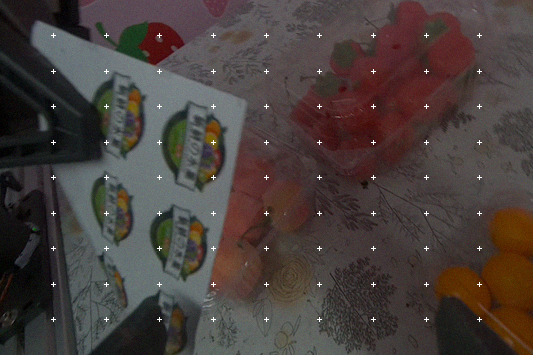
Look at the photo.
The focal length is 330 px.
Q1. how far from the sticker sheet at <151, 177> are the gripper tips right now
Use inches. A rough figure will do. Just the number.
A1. 2

